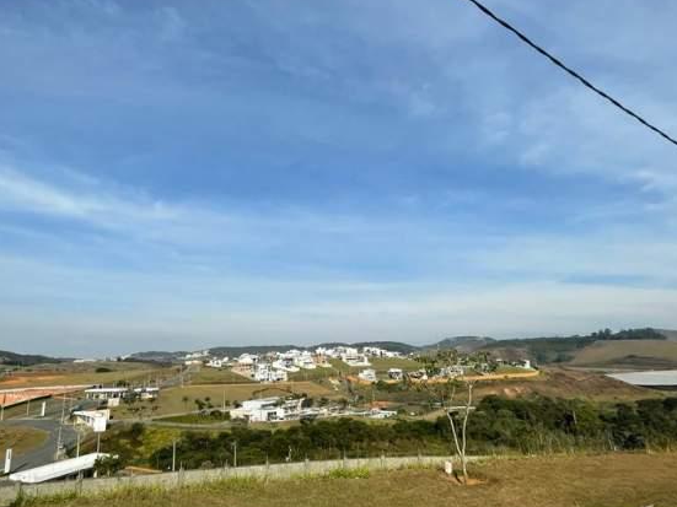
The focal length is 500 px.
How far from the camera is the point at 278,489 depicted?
1363 centimetres

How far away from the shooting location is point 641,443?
3455 cm

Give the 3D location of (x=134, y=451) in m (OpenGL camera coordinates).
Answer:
(-25.82, -25.12, -59.97)

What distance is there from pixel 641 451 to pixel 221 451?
37261 mm

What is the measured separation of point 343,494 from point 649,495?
798cm

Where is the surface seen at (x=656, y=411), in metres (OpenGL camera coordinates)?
(42.29, -21.62, -71.36)

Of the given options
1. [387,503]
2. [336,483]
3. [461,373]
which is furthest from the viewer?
[461,373]

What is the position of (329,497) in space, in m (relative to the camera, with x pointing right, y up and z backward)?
(-0.28, -6.33, -12.73)

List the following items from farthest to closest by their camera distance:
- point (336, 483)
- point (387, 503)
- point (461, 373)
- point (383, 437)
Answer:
point (383, 437)
point (461, 373)
point (336, 483)
point (387, 503)

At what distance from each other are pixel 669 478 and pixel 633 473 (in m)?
0.94

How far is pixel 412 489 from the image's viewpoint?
14.1 m

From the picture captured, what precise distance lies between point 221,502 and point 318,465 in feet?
18.9

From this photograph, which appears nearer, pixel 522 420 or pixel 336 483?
pixel 336 483

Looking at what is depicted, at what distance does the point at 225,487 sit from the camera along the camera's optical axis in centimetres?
1361

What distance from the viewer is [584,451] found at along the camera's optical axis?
24187mm

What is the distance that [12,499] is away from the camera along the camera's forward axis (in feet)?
35.8

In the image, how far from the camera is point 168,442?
6268 centimetres

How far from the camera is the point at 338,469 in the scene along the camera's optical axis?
16599 mm

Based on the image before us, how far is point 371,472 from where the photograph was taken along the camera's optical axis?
55.2 ft

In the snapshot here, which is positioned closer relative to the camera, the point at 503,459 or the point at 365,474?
the point at 365,474

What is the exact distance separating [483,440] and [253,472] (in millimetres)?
37043

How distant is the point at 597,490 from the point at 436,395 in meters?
6.58

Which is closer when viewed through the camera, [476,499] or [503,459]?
[476,499]
